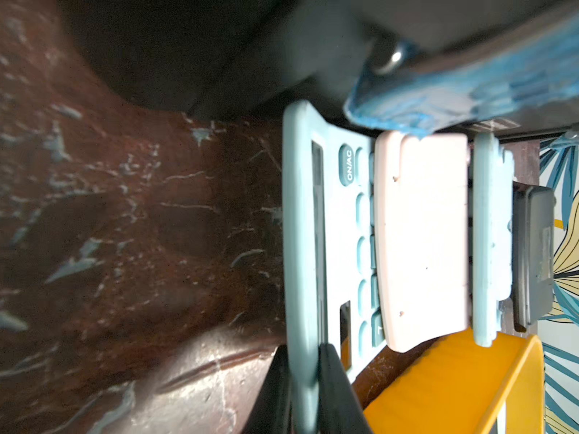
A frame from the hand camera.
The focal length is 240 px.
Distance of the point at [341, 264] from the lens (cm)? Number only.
10.7
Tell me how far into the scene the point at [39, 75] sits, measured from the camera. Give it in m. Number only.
0.080
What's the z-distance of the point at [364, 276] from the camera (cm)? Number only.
12.2
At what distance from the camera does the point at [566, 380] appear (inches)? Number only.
20.3
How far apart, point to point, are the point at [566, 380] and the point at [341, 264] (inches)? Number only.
31.7
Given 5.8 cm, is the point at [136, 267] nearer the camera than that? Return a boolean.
False
